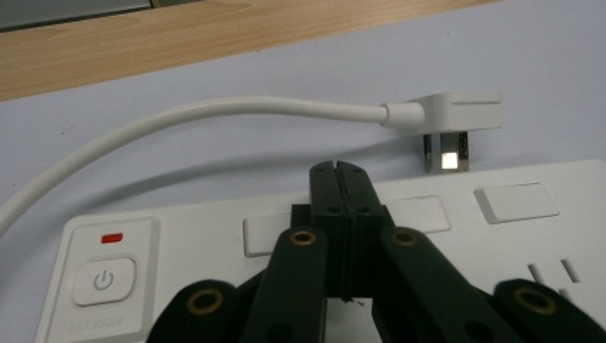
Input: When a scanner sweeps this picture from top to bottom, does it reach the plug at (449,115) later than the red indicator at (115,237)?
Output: No.
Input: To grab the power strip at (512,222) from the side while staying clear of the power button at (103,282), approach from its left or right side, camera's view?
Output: Right.
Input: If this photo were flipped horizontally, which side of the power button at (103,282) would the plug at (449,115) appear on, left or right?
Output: Left.
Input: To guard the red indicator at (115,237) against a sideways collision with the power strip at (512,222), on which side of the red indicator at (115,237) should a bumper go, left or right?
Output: Right.
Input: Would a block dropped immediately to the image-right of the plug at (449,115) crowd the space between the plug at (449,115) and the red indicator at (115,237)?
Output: No.
